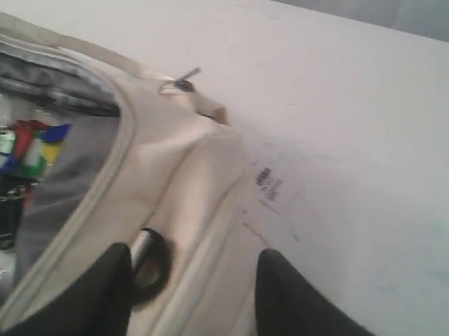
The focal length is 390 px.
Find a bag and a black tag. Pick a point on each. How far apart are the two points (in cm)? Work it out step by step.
Bag: at (150, 175), depth ≈ 26.4 cm
Black tag: at (5, 212), depth ≈ 36.2 cm
Difference in the image plane ≈ 14.9 cm
Depth difference = 36.2 - 26.4 = 9.8 cm
Distance = sqrt(difference in the image plane^2 + depth difference^2) = sqrt(14.9^2 + 9.8^2) = 17.8 cm
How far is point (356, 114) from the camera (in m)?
0.499
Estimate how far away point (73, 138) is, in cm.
31.7
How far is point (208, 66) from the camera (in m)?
0.548
